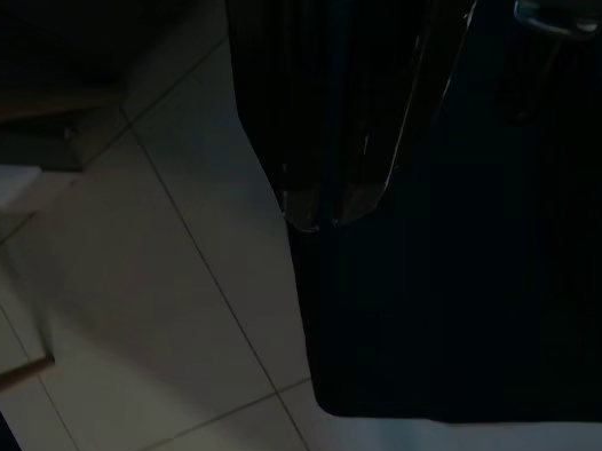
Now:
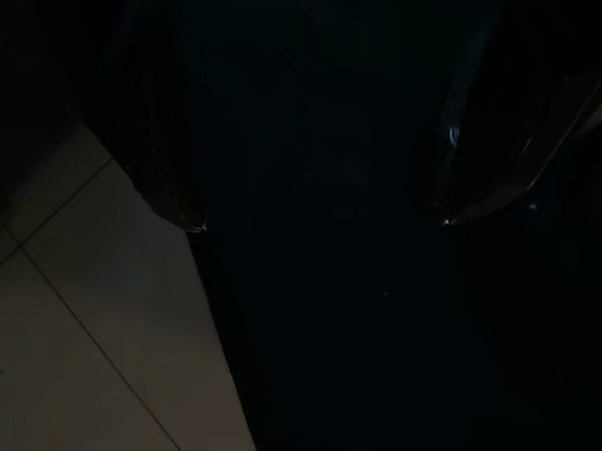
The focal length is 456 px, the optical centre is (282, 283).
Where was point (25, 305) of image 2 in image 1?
[130, 179]
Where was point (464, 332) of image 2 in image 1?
[526, 255]
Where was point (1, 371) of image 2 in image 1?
[106, 234]
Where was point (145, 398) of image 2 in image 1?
[217, 275]
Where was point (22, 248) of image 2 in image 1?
[132, 128]
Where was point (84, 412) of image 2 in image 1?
[165, 279]
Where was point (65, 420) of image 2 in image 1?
[150, 283]
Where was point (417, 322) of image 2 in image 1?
[477, 237]
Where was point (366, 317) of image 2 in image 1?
[427, 226]
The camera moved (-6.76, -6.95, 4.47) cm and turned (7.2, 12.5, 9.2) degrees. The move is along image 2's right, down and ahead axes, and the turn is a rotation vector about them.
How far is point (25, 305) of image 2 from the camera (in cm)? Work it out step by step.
In image 1: (130, 179)
Lens distortion: small
Corrected for the turn = (130, 179) rotated by (-7.2, -12.5, -9.2) degrees = (1, 266)
Parallax in y = 266 − 305 = -39 px
Pixels from centre = 266 − 283 = -17 px
Depth = (focal length × move down − pixels from centre × move ahead) ÷ parallax = (456 × (-6.95) − (-17) × 4.47) ÷ (-39) = (-3169.2 − (-75.99)) ÷ (-39) = -3093.21 ÷ (-39) = 79.3 cm
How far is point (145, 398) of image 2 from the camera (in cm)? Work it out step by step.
In image 1: (217, 275)
Lens distortion: small
Corrected for the turn = (217, 275) rotated by (-7.2, -12.5, -9.2) degrees = (114, 353)
Parallax in y = 353 − 398 = -45 px
Pixels from centre = 353 − 283 = 70 px
Depth = (focal length × move down − pixels from centre × move ahead) ÷ parallax = (456 × (-6.95) − 70 × 4.47) ÷ (-45) = (-3169.2 − 312.9) ÷ (-45) = -3482.1 ÷ (-45) = 77.4 cm
